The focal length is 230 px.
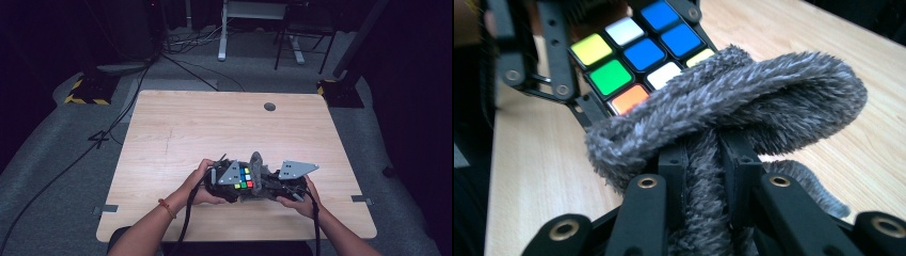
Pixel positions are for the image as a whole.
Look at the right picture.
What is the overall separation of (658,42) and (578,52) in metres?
0.039

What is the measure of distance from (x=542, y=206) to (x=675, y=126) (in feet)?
0.529

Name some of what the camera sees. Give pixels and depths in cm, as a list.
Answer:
- grey fuzzy cloth (752, 101): 9.2 cm

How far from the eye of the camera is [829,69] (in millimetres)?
86

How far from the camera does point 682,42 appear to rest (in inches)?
4.68

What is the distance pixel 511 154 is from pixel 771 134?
233 mm

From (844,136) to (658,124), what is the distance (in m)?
0.246

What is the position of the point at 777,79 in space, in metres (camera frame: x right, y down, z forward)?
(0.036, -0.018, 0.085)

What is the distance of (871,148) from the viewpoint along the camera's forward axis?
9.28 inches

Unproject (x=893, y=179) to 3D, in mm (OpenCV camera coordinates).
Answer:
(197, 48, 212)

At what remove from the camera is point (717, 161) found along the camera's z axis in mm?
88

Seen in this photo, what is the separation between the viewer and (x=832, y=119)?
0.306ft

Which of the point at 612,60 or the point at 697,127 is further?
the point at 612,60

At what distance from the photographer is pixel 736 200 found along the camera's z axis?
7.5 cm

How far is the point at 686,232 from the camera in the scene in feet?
0.253

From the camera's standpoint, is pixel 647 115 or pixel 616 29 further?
pixel 616 29

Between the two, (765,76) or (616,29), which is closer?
(765,76)

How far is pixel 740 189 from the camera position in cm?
7.3
